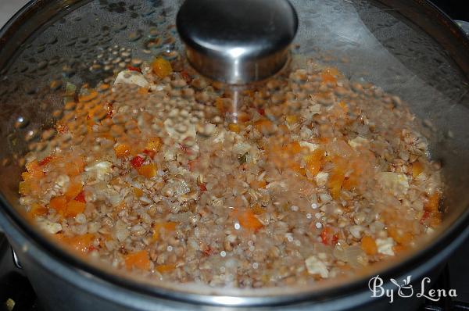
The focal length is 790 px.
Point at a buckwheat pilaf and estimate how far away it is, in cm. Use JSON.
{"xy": [235, 176], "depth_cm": 40.7}
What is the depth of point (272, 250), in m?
0.38
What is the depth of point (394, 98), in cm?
44.4
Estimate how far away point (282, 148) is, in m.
0.41
